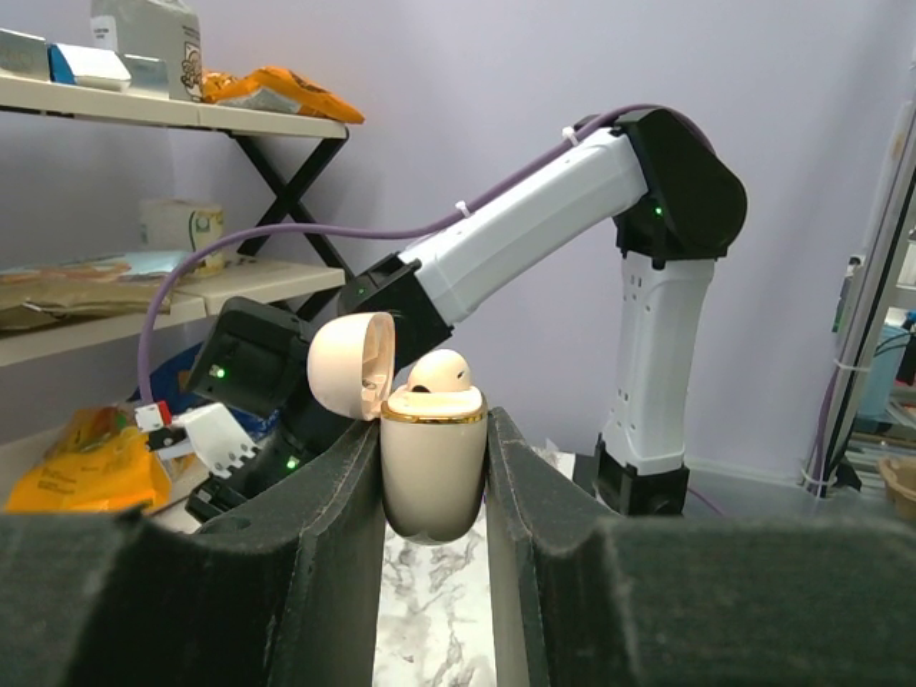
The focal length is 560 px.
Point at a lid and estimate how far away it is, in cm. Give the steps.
Pixel: (351, 351)
Edges: (351, 315), (351, 417)
Size in the image = 417 − 315 = 102 px
Physical size ≈ 2.3 cm
Distance from the camera = focal length × physical size ÷ size in the image = 560 × 2.3 ÷ 102 = 12.6 cm
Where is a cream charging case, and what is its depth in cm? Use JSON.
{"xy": [434, 430], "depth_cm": 11.5}
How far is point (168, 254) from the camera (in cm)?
61.1
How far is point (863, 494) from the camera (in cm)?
75.6
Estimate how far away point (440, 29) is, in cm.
76.4
